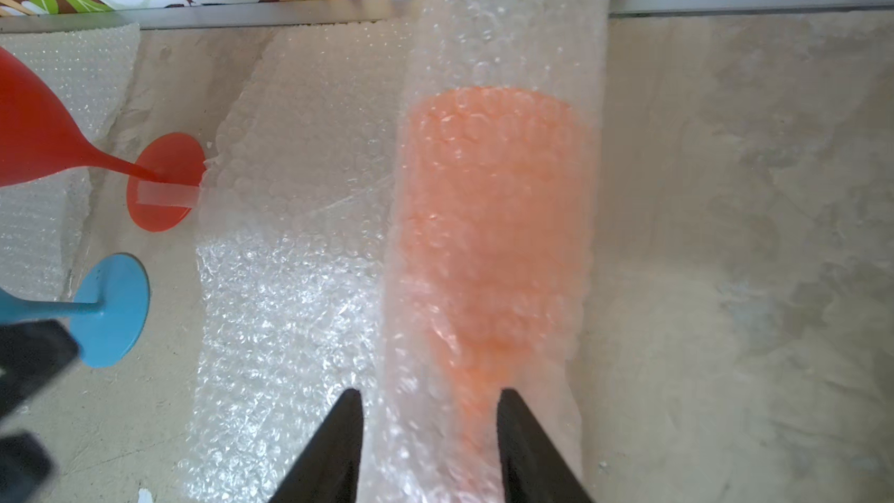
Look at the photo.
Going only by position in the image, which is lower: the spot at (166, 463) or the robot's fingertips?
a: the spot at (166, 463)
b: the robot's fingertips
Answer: a
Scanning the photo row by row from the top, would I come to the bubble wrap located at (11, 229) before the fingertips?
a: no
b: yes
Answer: b
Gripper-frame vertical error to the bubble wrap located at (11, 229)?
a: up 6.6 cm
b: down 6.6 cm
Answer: b
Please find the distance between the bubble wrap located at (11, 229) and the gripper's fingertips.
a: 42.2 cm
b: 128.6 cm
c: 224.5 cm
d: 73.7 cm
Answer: a
